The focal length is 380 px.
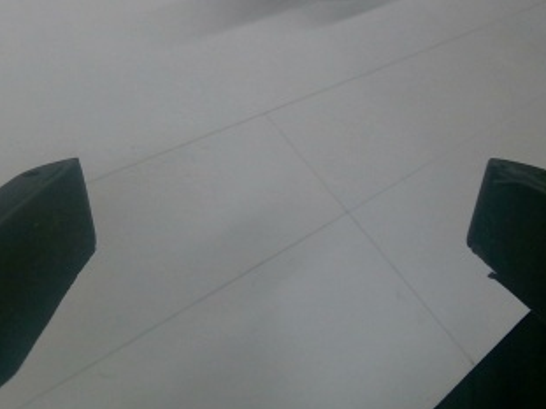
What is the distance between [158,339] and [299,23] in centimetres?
28.4

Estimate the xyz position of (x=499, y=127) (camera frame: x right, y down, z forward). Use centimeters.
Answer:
(18.3, -6.3, 31.6)

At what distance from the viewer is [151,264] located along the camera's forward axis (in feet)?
0.655

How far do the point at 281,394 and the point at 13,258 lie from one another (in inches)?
6.02

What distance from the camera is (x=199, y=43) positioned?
298 mm

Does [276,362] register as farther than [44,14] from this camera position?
No

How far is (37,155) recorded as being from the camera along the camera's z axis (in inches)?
8.59

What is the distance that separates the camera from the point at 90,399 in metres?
0.163

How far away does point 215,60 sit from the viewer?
0.955ft

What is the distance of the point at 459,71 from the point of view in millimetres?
344

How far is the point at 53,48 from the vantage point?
0.868ft

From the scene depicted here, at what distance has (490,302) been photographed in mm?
231

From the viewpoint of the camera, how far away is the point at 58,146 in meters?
0.224

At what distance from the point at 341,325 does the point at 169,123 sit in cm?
16.5

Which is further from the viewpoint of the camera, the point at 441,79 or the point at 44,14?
the point at 441,79

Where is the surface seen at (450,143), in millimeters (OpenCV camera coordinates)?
(134, -47, 295)

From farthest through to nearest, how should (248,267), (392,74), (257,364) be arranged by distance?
(392,74), (248,267), (257,364)

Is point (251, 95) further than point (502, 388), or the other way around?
point (251, 95)

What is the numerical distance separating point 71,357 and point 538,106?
15.66 inches

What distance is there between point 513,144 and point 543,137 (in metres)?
0.034

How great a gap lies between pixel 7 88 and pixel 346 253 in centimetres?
23.9

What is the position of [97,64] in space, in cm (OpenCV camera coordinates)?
(-12.5, -10.0, 26.6)

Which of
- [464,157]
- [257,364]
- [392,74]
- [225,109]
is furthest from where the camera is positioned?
[392,74]
